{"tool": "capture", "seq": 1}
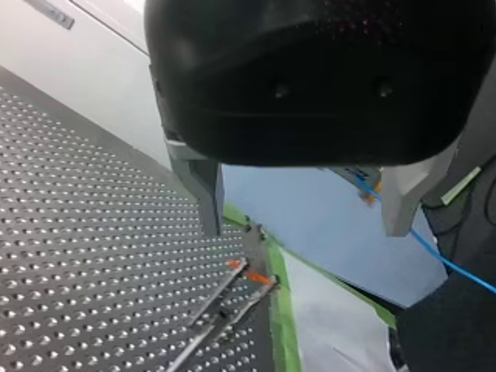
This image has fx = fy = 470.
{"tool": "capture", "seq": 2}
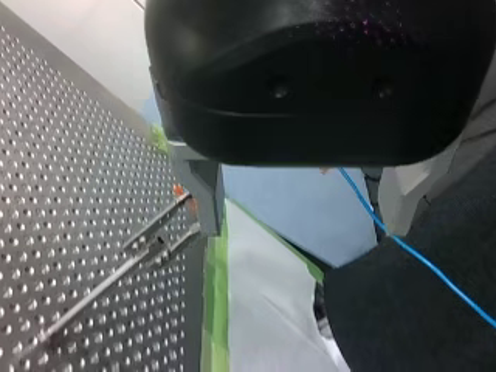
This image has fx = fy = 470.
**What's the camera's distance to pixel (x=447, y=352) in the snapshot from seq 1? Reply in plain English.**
The camera sees pixel (x=447, y=352) in the snapshot from seq 1 at a depth of 75.9 cm.

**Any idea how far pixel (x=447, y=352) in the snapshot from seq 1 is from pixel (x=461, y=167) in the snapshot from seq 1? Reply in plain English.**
The 3D distance between pixel (x=447, y=352) in the snapshot from seq 1 and pixel (x=461, y=167) in the snapshot from seq 1 comes to 61.6 cm.

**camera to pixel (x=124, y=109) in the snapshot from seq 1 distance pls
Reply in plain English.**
From where the picture was taken, pixel (x=124, y=109) in the snapshot from seq 1 is about 120.1 cm away.

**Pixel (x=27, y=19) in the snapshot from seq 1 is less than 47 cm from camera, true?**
No.

